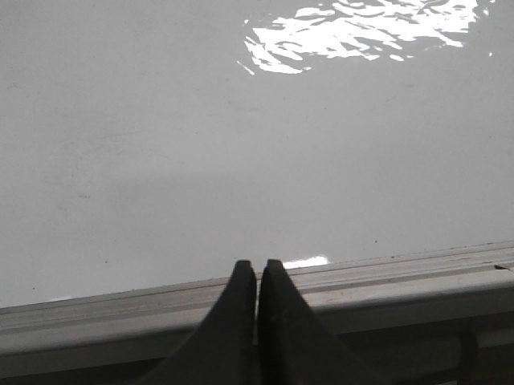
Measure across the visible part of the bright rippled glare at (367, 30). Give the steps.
Actual span: about 12.1 cm
Endpoints: (246, 45), (478, 17)
Apparent span = sqrt((478 - 246)^2 + (45 - 17)^2) = 234 px
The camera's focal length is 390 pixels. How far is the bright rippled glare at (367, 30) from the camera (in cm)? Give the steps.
Depth = focal length * actual span / apparent span = 390 * 12.1 / 234 = 20.2 cm
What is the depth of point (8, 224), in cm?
18.3
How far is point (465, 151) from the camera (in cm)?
18.6
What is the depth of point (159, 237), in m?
0.181
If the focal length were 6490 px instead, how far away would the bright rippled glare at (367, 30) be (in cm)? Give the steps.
Depth = focal length * actual span / apparent span = 6490 * 12.1 / 234 = 335.6 cm
